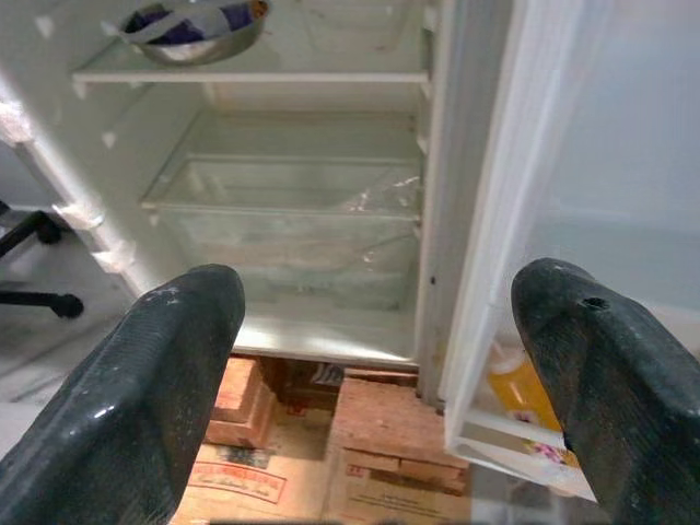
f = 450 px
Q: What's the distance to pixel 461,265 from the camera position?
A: approx. 16.9 inches
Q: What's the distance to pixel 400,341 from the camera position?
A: approx. 27.1 inches
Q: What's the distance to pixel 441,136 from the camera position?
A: approx. 13.7 inches
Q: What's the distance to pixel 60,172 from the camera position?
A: approx. 18.4 inches
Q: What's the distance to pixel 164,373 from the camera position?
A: approx. 2.5 inches
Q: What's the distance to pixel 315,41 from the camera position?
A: approx. 18.6 inches
